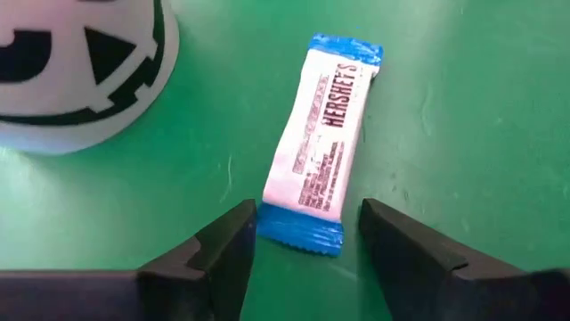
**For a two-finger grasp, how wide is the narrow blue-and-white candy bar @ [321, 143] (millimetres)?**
Maybe 27 mm.

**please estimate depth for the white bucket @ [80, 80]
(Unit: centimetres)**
Depth: 10.3 cm.

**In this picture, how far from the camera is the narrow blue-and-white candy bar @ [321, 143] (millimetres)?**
The narrow blue-and-white candy bar @ [321, 143] sits about 109 mm away.

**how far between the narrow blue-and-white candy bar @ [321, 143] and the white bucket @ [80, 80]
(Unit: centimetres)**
Roughly 9.1 cm.

